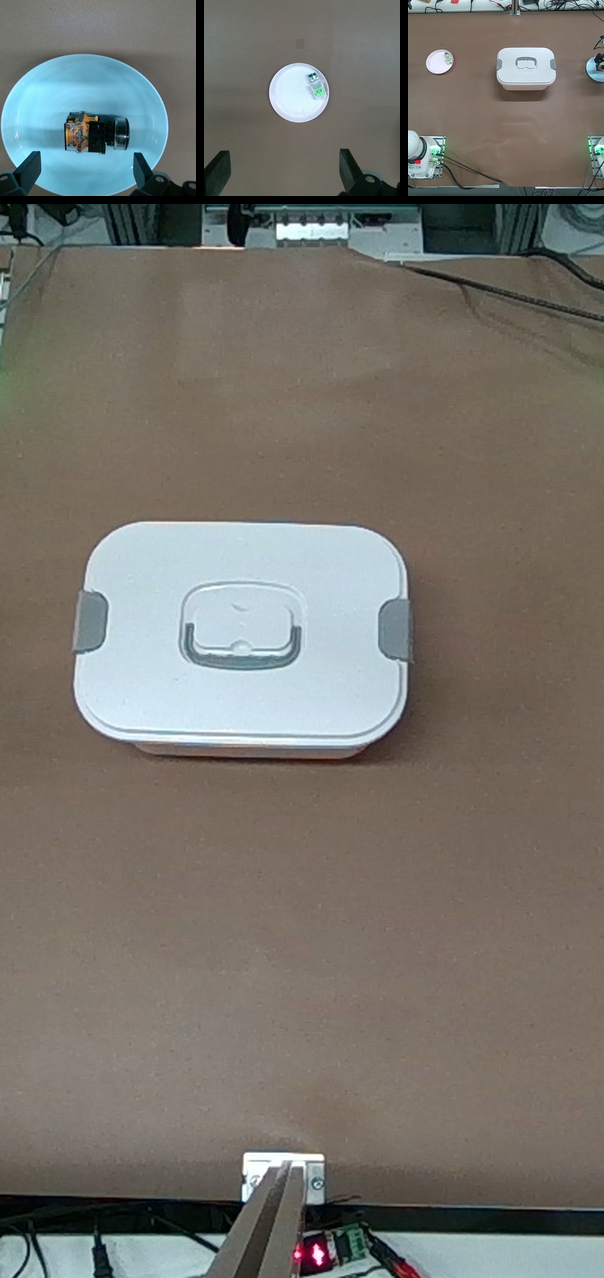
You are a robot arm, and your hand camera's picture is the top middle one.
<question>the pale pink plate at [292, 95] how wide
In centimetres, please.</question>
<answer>18.6 centimeters</answer>
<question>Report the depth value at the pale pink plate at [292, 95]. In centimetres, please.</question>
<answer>58.4 centimeters</answer>
